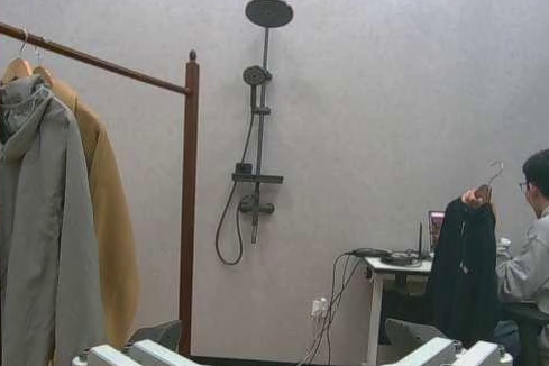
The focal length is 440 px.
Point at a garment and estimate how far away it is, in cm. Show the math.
Location: (463, 272)
Edge pixels: (431, 267), (495, 264)
Size in pixels = √((495 − 431)² + (267 − 264)²) = 64 px
Physical size ≈ 24.1 cm
Distance = focal length × physical size / size in pixels = 440 × 24.1 / 64 = 165.7 cm
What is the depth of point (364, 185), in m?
2.487
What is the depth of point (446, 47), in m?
2.393
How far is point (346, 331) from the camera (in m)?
2.556
